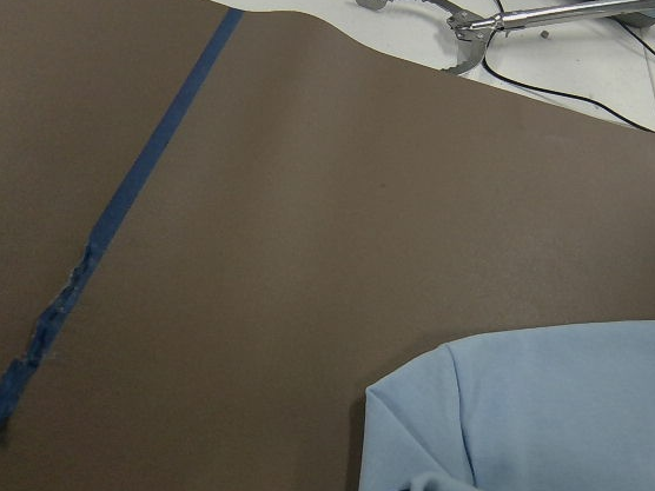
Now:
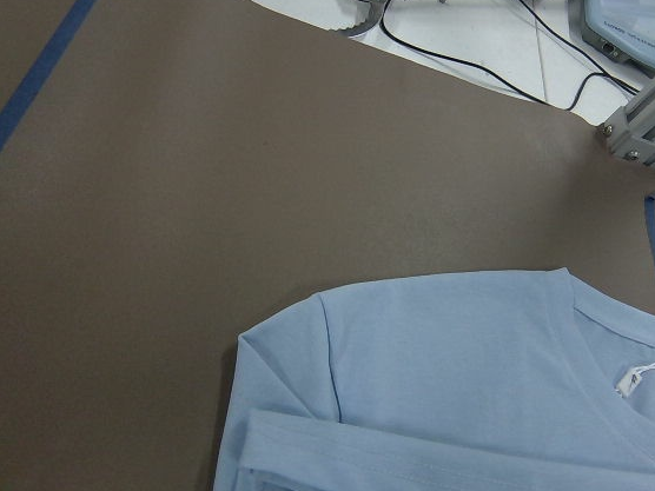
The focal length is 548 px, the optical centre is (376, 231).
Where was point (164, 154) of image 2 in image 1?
[286, 199]
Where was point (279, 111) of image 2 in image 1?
[396, 152]
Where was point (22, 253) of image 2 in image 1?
[155, 299]
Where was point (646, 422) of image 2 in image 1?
out of view
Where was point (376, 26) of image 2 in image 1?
[478, 65]
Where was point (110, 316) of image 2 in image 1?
[237, 364]
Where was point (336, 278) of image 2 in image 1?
[462, 327]
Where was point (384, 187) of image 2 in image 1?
[507, 229]
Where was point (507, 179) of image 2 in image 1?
[639, 218]
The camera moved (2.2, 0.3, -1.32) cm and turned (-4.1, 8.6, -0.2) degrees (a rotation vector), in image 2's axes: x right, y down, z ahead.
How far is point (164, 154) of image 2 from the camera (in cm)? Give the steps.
Match in image 1: (286, 199)
Lens distortion: small
With the camera's turn undone = (286, 199) rotated by (4.1, -8.6, 0.2) degrees = (198, 157)
Parallax in x = 198 - 164 = 34 px
Pixels from centre = 198 - 376 = -178 px
Depth = (focal length * move right - pixels from centre * move ahead) / parallax = (548 * 2.2 - (-178) * (-1.32)) / 34 = (1205.6 - 234.96) / 34 = 970.64 / 34 = 28.5 cm
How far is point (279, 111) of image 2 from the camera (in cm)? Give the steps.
Match in image 1: (396, 152)
Lens distortion: small
With the camera's turn undone = (396, 152) rotated by (4.1, -8.6, 0.2) degrees = (314, 111)
Parallax in x = 314 - 279 = 35 px
Pixels from centre = 314 - 376 = -62 px
Depth = (focal length * move right - pixels from centre * move ahead) / parallax = (548 * 2.2 - (-62) * (-1.32)) / 35 = (1205.6 - 81.84) / 35 = 1123.76 / 35 = 32.1 cm
